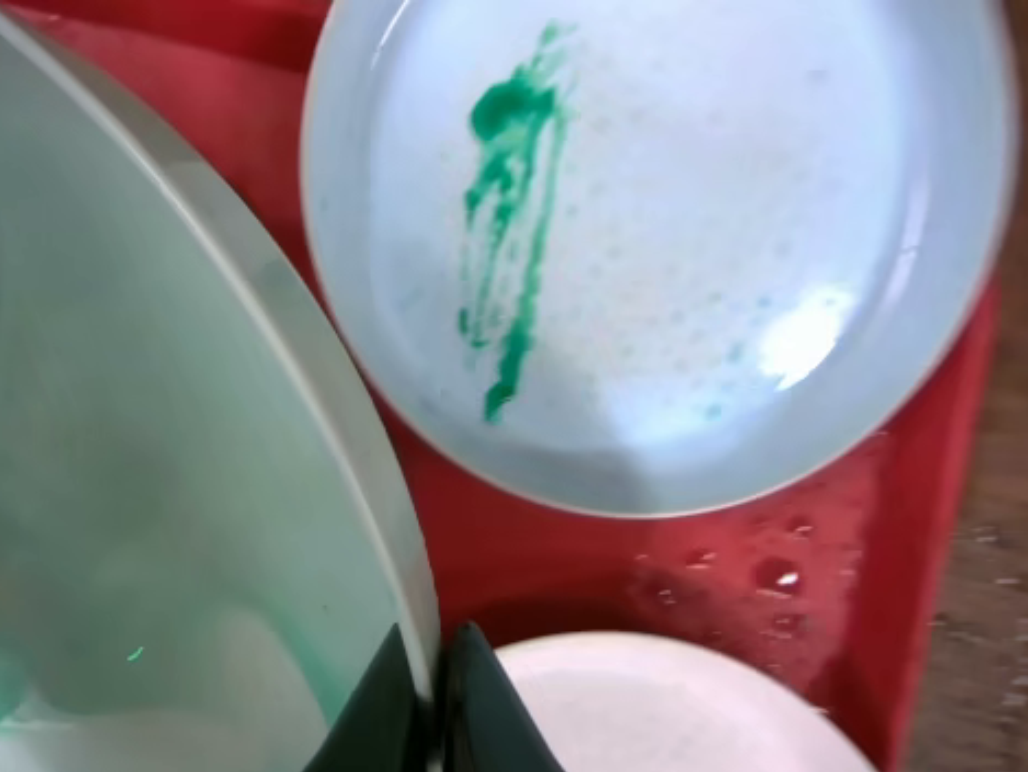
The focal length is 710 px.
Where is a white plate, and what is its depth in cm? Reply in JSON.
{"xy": [643, 347], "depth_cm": 20.8}
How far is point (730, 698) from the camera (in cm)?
20.4
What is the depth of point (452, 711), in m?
0.071
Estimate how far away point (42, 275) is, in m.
0.119
